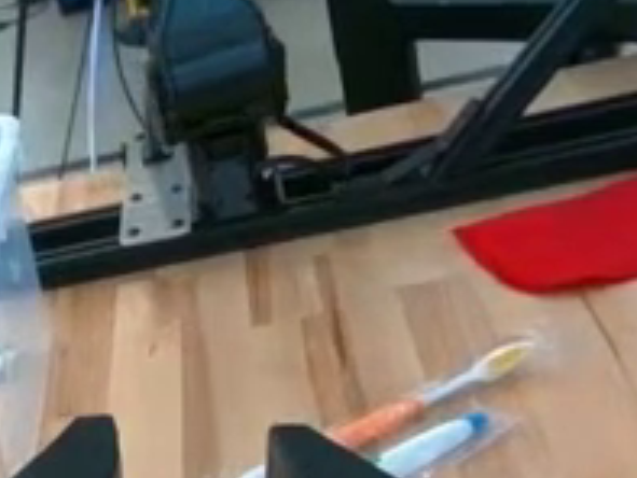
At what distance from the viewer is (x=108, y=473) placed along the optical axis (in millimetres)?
90

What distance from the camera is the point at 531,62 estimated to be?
70.3 cm

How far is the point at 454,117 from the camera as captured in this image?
0.81m

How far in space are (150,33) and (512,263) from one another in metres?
0.26

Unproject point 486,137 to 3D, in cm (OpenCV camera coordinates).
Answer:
(10.3, -6.5, 71.9)

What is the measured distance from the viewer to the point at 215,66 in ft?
2.11

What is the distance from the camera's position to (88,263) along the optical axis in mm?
712

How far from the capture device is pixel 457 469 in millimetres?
508

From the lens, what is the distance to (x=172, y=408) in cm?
58.0

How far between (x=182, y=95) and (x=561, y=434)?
0.962ft

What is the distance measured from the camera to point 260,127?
0.70 m

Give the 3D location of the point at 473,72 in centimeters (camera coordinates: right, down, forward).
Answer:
(13.6, -15.4, 103.3)

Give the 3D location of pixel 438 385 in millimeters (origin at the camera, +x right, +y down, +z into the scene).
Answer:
(58, 76, 558)

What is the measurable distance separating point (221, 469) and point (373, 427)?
7.9 centimetres

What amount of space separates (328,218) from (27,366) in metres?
0.23

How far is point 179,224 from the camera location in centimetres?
72.0
